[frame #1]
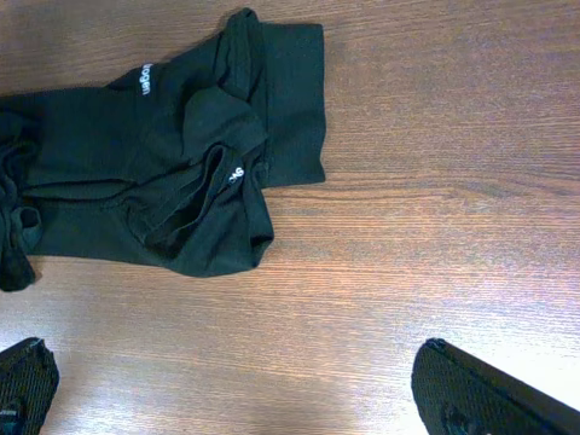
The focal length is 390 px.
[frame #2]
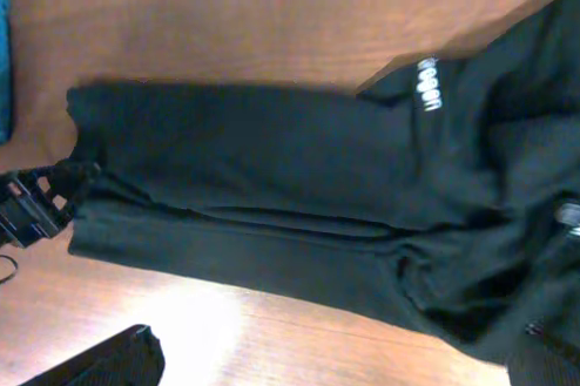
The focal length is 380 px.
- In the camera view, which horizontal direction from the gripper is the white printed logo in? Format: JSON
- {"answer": "right"}
